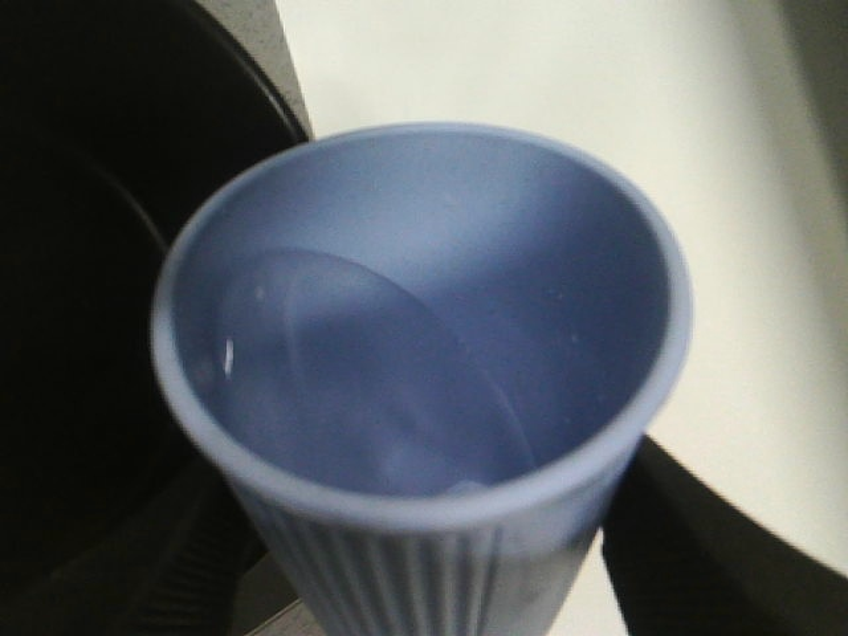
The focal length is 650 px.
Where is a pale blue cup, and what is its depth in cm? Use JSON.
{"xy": [528, 245], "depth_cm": 14.2}
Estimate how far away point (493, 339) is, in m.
0.159
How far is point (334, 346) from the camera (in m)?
0.151
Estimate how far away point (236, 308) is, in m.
0.126
